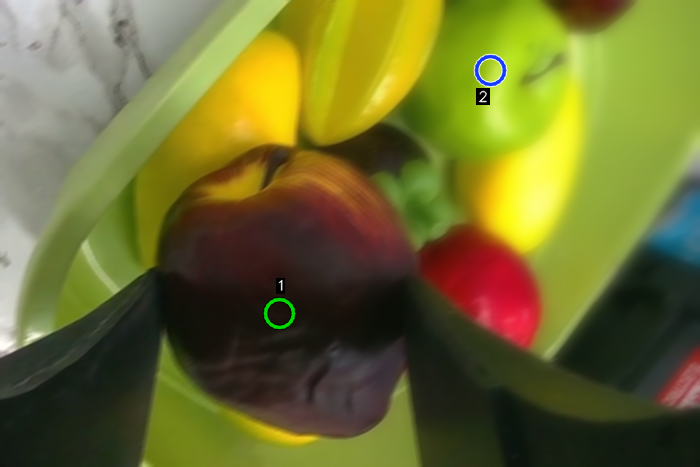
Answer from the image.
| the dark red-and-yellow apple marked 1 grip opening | 62 mm |
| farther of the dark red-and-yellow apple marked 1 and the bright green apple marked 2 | the bright green apple |
